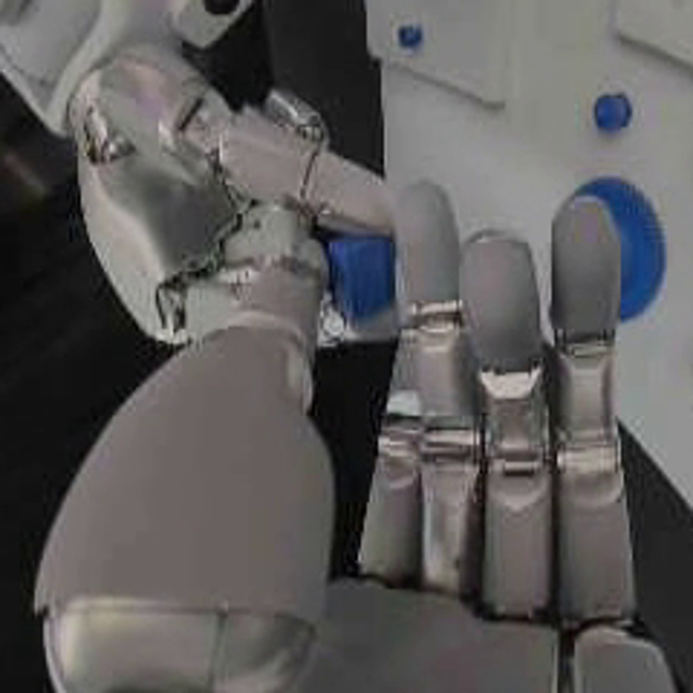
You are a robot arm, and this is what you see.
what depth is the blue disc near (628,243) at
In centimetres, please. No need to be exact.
15

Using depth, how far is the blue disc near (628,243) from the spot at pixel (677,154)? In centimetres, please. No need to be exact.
4

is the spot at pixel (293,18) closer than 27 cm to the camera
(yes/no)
no

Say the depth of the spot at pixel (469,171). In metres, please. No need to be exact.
0.26

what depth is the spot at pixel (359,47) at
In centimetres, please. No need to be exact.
33

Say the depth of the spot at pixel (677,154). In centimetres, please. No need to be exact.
13

